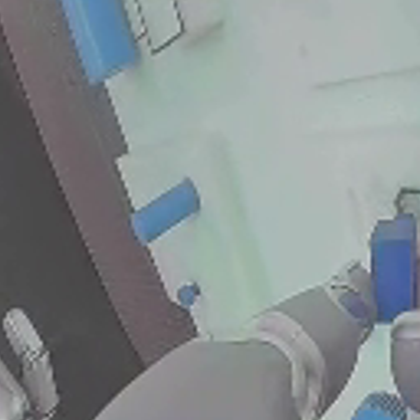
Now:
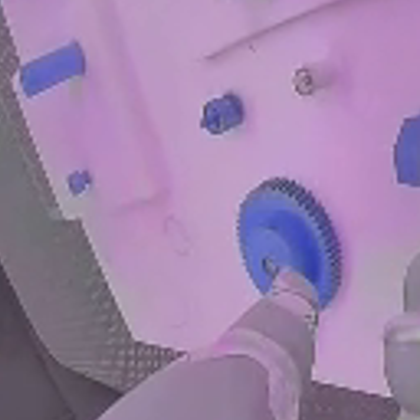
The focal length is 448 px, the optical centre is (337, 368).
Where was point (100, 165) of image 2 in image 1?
[210, 285]
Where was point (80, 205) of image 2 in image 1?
[187, 300]
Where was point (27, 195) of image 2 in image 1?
[129, 243]
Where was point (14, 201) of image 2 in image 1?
[114, 239]
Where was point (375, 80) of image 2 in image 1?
out of view
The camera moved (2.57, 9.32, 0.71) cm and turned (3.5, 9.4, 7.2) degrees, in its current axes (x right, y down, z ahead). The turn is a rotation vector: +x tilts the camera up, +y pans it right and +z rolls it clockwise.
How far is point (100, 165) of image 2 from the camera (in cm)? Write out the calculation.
In image 1: (210, 285)
Lens distortion: too large to triangulate
Depth ≈ 25.5 cm
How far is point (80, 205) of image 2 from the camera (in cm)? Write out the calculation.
In image 1: (187, 300)
Lens distortion: too large to triangulate
Depth ≈ 29.2 cm
